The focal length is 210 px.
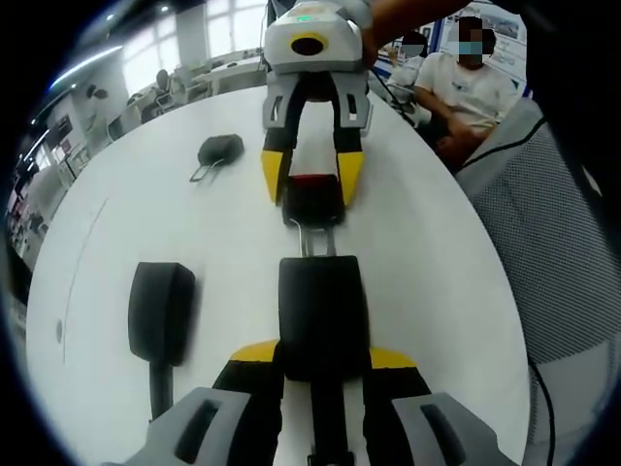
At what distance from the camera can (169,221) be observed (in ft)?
0.57

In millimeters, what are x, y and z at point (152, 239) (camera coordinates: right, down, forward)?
(-175, -12, 163)

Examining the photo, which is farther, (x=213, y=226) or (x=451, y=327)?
(x=213, y=226)

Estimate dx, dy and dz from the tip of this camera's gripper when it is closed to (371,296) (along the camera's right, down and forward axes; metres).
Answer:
(0.033, -0.026, 0.026)

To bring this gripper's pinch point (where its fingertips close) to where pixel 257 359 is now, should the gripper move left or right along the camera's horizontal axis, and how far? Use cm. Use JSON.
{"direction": "left", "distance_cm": 3.3}

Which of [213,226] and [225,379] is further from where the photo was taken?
[213,226]

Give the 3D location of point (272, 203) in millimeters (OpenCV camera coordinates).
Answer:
(-45, -45, 187)

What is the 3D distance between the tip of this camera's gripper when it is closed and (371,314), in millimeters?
40

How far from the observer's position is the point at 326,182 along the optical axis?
0.17 meters

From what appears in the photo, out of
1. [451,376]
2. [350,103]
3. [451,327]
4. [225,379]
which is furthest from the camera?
[350,103]

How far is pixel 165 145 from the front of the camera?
11.07 inches

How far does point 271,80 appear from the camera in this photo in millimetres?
145

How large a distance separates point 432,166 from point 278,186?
0.21 meters

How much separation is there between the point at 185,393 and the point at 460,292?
0.23 m

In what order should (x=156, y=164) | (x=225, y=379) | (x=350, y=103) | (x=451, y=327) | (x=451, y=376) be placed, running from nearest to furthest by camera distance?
(x=225, y=379) < (x=451, y=376) < (x=451, y=327) < (x=350, y=103) < (x=156, y=164)

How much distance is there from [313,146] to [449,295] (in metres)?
0.23

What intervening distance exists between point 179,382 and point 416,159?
13.79 inches

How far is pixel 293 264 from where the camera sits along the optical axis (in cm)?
12.1

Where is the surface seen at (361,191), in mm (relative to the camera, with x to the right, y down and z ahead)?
(42, -59, 198)

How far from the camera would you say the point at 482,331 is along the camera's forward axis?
122 mm

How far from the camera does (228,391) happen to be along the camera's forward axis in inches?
2.37

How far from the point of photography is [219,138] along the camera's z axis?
0.700ft

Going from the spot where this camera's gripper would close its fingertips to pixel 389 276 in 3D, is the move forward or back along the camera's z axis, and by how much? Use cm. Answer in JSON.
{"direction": "forward", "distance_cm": 3.4}

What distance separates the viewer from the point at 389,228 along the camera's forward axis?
0.17 m

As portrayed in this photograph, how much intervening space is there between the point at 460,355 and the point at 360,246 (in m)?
0.12

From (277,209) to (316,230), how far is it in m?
0.04

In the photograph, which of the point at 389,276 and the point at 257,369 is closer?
the point at 257,369
